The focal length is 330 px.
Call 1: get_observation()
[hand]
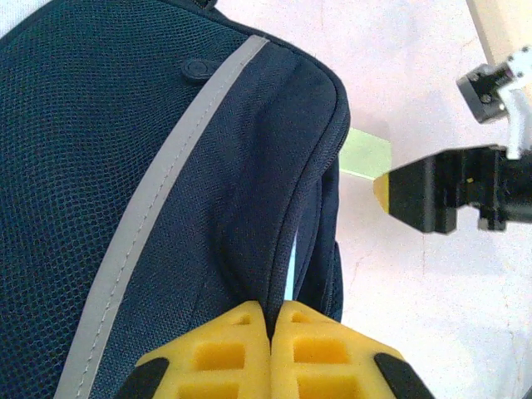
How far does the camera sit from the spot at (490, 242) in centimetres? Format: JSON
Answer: {"value_cm": 45.7}
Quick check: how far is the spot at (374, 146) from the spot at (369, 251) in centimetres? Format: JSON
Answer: {"value_cm": 12.1}
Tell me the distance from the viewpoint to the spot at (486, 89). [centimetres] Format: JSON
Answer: {"value_cm": 24.6}
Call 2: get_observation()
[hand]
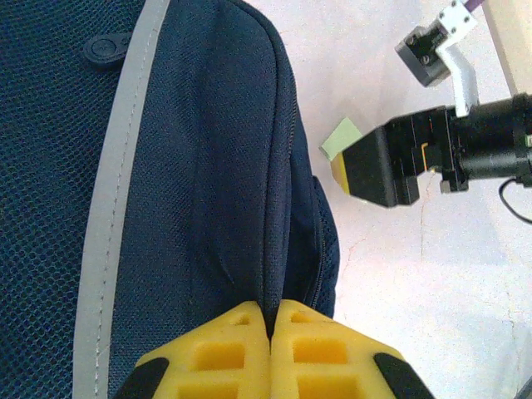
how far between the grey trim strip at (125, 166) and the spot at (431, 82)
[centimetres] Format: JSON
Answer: {"value_cm": 23.8}
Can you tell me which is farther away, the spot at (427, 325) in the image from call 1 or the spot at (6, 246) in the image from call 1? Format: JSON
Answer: {"value": "spot at (427, 325) in the image from call 1"}
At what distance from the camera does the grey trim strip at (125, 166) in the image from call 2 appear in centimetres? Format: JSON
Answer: {"value_cm": 9.5}
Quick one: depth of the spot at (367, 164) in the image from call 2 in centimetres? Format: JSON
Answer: {"value_cm": 24.0}
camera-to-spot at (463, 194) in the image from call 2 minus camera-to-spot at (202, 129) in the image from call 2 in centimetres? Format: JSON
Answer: {"value_cm": 31.8}
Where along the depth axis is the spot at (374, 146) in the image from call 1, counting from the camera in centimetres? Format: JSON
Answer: {"value_cm": 37.6}
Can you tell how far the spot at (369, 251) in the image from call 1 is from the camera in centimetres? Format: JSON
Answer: {"value_cm": 34.5}
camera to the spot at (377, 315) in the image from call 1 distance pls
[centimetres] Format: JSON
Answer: {"value_cm": 33.6}
